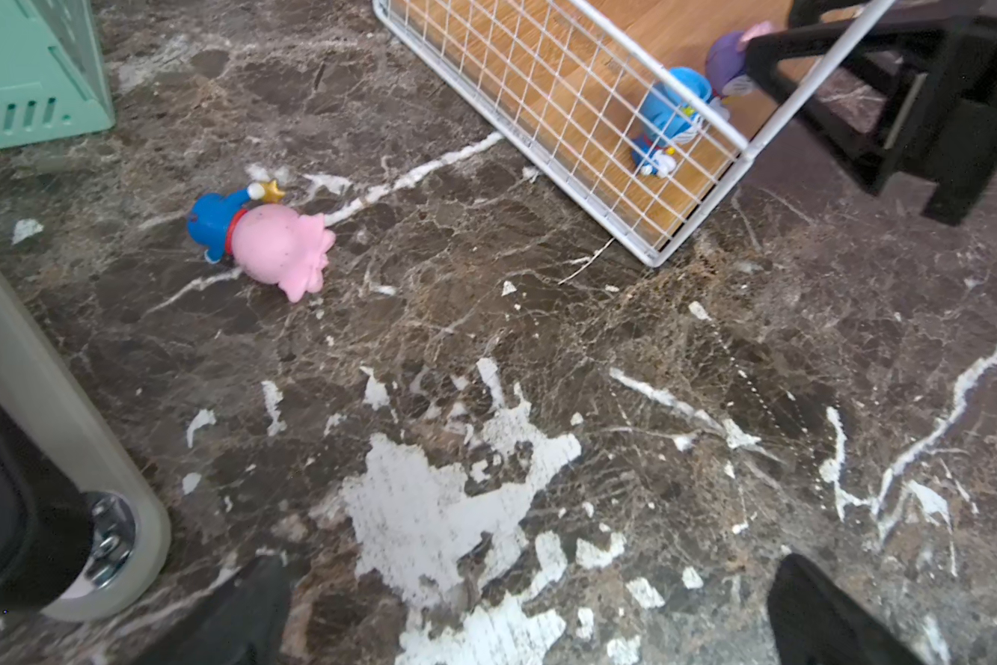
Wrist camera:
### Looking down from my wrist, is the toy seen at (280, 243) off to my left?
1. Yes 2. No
1

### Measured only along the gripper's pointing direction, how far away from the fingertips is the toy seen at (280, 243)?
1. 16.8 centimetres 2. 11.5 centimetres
2

